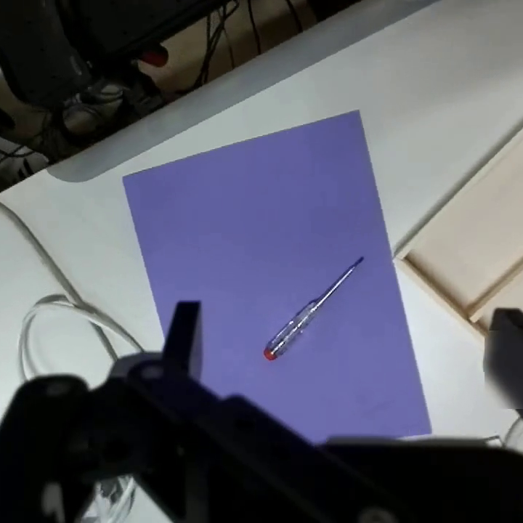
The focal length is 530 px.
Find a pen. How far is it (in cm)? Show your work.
Position in the image: (301, 318)
Opposite edges: (266, 358), (362, 257)
Span in pixels = √((362 − 266)² + (358 − 257)²) = 139 px
True span ≈ 14.4 cm
Distance from the camera = focal length × true span / span in pixels = 530 × 14.4 / 139 = 54.9 cm
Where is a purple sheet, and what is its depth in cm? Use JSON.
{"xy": [245, 255], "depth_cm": 55.4}
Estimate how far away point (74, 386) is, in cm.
10.8
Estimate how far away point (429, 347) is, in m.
0.520
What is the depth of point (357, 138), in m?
0.506
